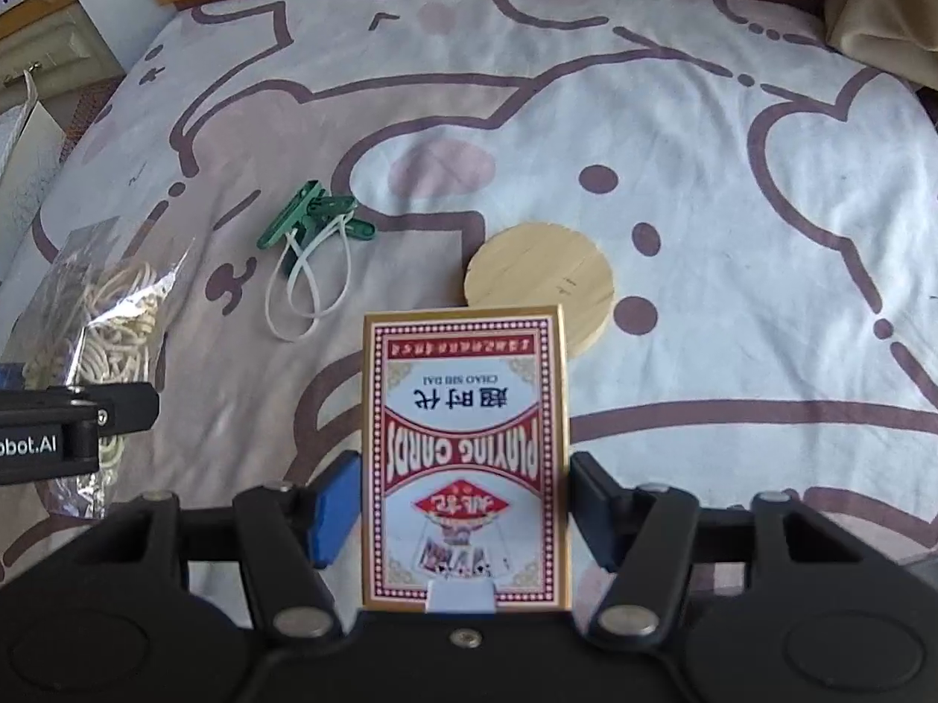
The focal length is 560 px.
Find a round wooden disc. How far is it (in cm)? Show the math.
Position in the image: (534, 264)
Opposite edges: (481, 247), (610, 312)
Apparent size = √((610 − 481)² + (312 − 247)²) = 144 px
Real size ≈ 6.5 cm
Depth = focal length × real size / apparent size = 560 × 6.5 / 144 = 25.3 cm
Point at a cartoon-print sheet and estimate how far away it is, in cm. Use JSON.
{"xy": [803, 331], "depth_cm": 23.2}
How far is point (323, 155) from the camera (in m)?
0.312
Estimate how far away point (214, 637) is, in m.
0.050
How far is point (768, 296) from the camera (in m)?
0.242
